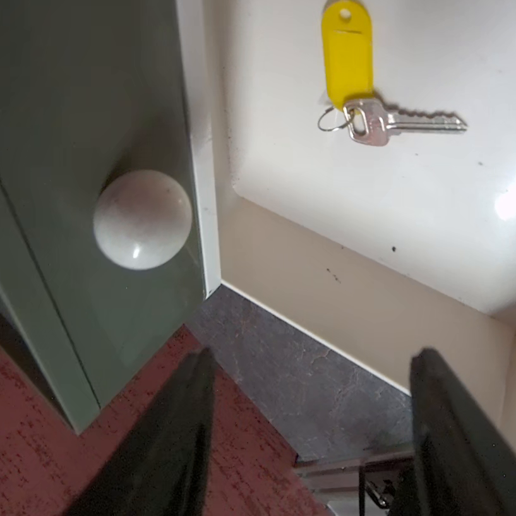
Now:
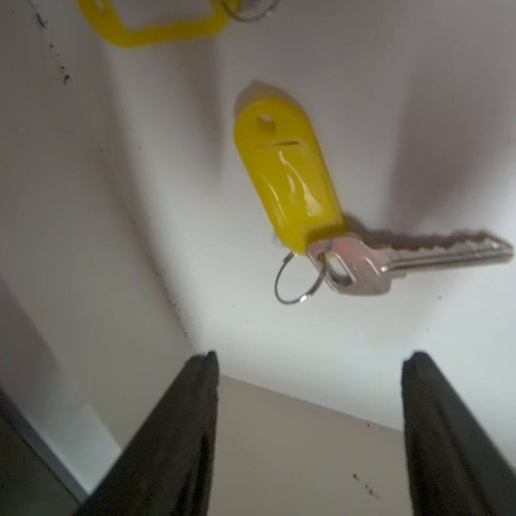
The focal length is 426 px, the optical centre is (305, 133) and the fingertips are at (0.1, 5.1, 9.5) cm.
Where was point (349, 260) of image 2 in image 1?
[369, 118]
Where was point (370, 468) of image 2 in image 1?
[338, 268]
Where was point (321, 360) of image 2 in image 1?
[325, 192]
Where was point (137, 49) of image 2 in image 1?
out of view
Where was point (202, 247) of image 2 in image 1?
[269, 90]
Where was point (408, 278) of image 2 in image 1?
[401, 135]
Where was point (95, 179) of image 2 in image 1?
[211, 29]
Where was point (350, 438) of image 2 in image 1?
[329, 251]
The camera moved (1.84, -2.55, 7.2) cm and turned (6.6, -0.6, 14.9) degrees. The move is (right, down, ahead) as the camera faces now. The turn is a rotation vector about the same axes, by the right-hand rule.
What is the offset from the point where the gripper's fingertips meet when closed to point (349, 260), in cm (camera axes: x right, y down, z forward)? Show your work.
Same point in image 1: (369, 118)
Lens distortion: small, but non-square pixels can throw off triangulation
Depth ≈ 12.1 cm
Right of the camera ≈ 1.2 cm
Down from the camera ≈ 3.3 cm
Offset = (right, down, depth) - fingertips = (1.2, 3.3, 12.1) - (0.1, 5.1, 9.5) = (1.1, -1.8, 2.6) cm
Would closing now pinch that exact spot? no
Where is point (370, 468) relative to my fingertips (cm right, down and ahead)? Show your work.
Same point in image 1: (338, 268)
Lens distortion: small
With the camera's turn undone = (338, 268) rotated by (-6.6, 0.6, -14.9) degrees = (386, 309)
Parallax in y = 309 - 468 = -159 px
Pixels from centre = 309 - 133 = 176 px
Depth = (focal length · move down - pixels from centre · move ahead) / parallax = (426 · (-2.55) - 176 · 7.2) / (-159) = (-1086.3 - 1267.2) / (-159) = -2353.5 / (-159) = 14.8 cm
Right of the camera ≈ 2.3 cm
Down from the camera ≈ 10.9 cm
Offset = (right, down, depth) - fingertips = (2.3, 10.9, 14.8) - (0.1, 5.1, 9.5) = (2.2, 5.8, 5.3) cm
Would closing now pinch that exact spot? no
